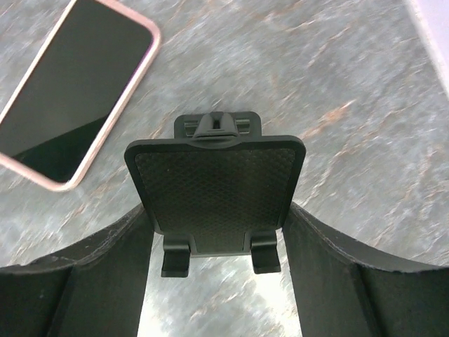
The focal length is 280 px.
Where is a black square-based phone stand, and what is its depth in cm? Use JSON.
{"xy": [215, 185], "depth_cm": 12.0}
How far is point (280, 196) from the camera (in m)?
0.126
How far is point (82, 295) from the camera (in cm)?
6.9
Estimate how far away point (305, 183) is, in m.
0.234
